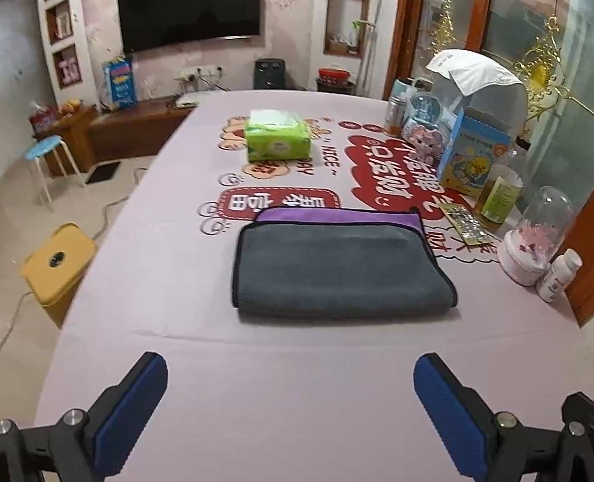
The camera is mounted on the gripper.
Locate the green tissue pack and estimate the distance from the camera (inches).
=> [276, 141], 22.9 inches
